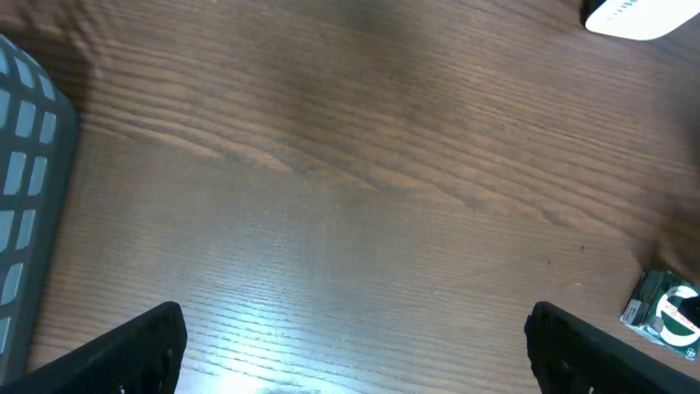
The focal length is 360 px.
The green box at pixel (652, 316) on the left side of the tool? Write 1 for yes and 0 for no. 0
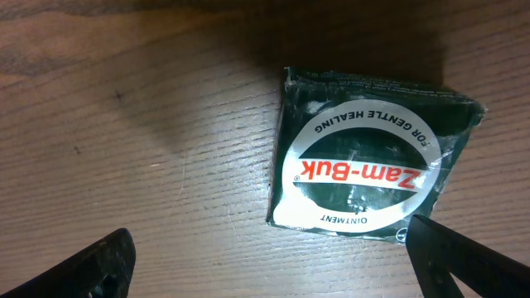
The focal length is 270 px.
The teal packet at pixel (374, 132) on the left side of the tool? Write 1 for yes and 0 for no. 0
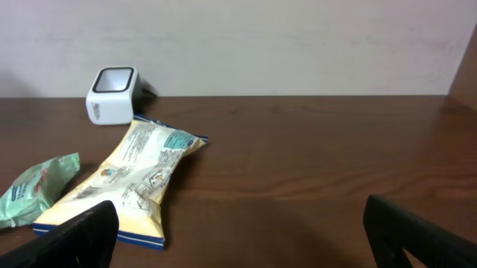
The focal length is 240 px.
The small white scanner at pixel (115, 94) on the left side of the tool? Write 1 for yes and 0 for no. 1
